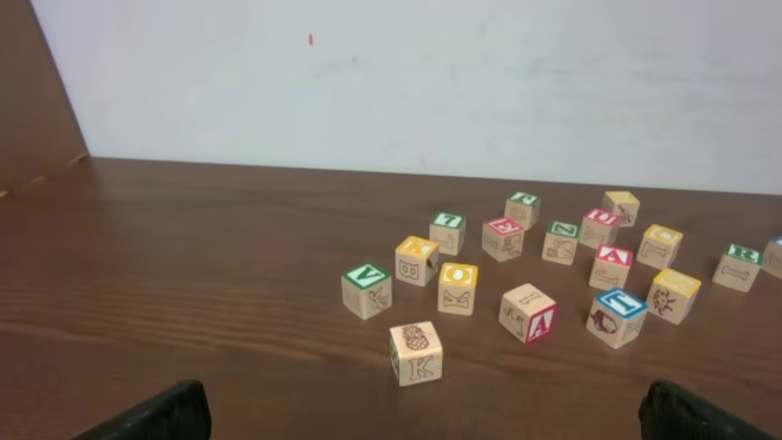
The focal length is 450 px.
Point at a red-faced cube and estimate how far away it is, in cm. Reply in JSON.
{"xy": [614, 260], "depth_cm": 39.1}
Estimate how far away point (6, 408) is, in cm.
28.4
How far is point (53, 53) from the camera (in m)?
0.584
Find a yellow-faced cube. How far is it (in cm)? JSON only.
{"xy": [456, 289], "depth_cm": 35.9}
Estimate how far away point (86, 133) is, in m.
0.638
